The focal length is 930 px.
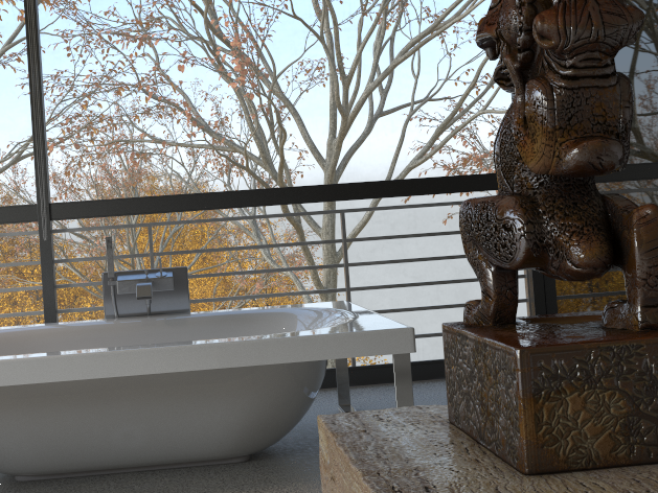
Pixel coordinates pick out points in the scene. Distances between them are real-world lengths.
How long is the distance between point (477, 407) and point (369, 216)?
18.3 meters

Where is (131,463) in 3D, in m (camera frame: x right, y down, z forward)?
(-0.71, 0.78, 3.34)

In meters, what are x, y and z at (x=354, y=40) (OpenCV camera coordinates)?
(0.19, -1.57, 7.01)

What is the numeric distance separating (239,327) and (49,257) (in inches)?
49.4

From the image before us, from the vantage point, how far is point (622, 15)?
0.55m

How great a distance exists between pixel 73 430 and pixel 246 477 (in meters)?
0.62

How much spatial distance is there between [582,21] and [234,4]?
6.61 m

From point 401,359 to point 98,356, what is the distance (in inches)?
38.4

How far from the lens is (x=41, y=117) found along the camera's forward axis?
15.5ft

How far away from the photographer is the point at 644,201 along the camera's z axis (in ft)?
12.9

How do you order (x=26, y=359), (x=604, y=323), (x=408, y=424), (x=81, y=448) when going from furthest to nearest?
1. (x=81, y=448)
2. (x=26, y=359)
3. (x=408, y=424)
4. (x=604, y=323)

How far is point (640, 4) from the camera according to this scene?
3.82 metres

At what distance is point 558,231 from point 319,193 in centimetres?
437

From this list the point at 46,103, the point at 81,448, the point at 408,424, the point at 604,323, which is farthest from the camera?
the point at 46,103

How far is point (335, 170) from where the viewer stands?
17.8 m

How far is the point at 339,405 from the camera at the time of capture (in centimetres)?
436

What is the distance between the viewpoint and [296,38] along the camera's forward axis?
22.6ft

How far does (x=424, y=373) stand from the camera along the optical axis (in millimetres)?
5043

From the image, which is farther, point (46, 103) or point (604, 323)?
point (46, 103)

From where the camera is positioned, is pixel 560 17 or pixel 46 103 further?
pixel 46 103

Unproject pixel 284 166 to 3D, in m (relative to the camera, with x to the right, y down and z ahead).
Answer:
(-0.86, -1.53, 17.63)

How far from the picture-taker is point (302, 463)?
11.2ft

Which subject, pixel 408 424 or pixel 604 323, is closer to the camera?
pixel 604 323
